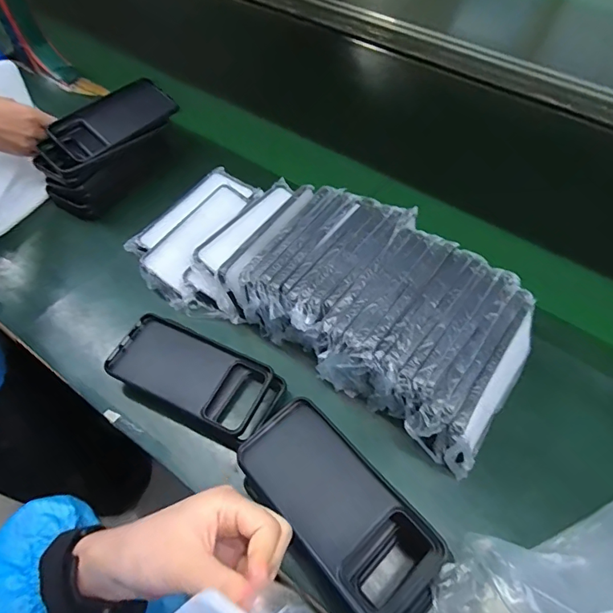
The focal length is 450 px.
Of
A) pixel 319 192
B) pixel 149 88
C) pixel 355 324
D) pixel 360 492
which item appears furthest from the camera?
pixel 149 88

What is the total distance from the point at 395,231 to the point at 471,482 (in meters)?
0.265

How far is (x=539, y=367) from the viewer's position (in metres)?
0.494

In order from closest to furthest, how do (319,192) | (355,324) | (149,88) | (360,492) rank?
1. (360,492)
2. (355,324)
3. (319,192)
4. (149,88)

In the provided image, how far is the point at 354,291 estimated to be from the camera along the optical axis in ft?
1.482

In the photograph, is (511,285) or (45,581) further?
(511,285)

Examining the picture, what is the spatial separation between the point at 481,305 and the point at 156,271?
0.365 meters

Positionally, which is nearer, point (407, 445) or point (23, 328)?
point (407, 445)

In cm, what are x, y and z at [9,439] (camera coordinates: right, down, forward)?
(-47.9, 21.5, 73.0)

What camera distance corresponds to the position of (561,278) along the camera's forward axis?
552 mm

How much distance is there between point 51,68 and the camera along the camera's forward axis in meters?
0.811

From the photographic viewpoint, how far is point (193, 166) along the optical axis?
63.4 cm

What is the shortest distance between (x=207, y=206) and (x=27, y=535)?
0.401 metres

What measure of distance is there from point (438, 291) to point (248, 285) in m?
0.192

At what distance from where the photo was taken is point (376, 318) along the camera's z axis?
434 millimetres

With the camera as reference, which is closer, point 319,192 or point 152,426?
point 152,426

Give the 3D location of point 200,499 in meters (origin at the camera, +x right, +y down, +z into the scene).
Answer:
(-0.070, 0.126, 0.296)

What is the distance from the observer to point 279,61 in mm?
1113

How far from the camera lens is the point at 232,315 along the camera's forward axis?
519 millimetres

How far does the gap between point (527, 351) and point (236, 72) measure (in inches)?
37.42

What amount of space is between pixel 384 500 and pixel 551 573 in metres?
0.127

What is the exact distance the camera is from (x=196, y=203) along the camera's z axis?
59.6 centimetres

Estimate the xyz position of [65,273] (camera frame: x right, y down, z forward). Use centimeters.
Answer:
(-31.4, -4.3, 58.9)
